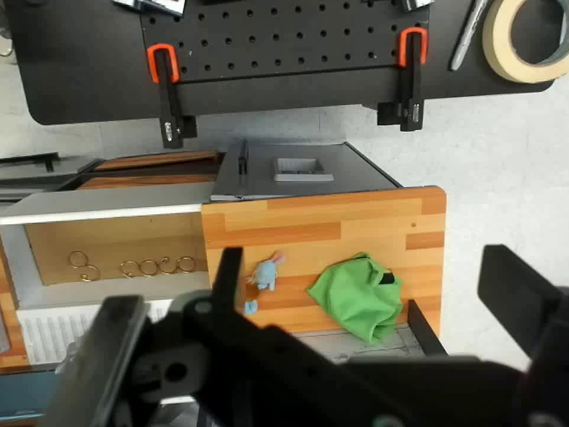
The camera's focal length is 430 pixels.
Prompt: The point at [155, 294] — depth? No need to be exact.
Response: About 806 millimeters.

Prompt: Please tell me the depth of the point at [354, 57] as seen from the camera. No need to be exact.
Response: About 484 millimeters.

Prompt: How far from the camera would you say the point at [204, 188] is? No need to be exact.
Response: About 830 millimeters.

